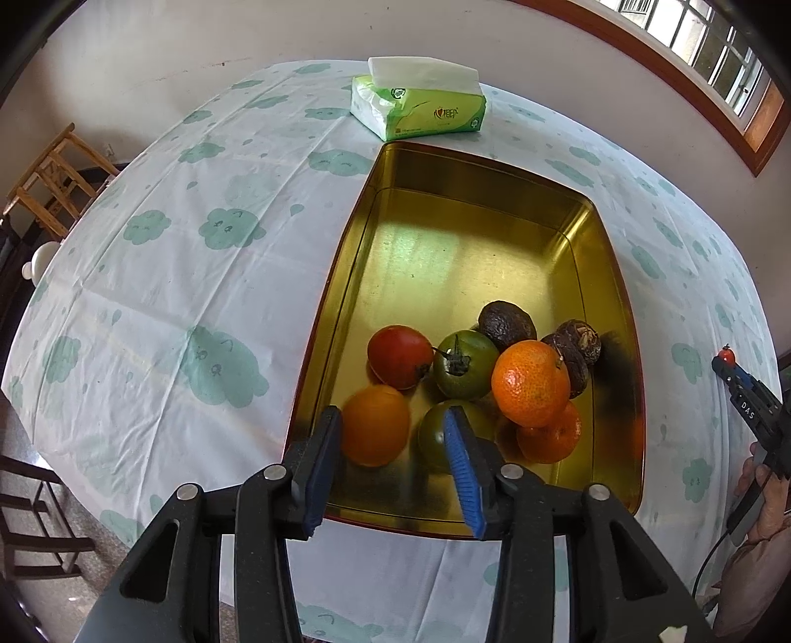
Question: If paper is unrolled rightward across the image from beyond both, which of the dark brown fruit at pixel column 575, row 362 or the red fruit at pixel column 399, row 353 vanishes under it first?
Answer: the red fruit

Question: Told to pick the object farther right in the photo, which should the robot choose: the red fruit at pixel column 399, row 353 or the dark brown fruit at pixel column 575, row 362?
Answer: the dark brown fruit

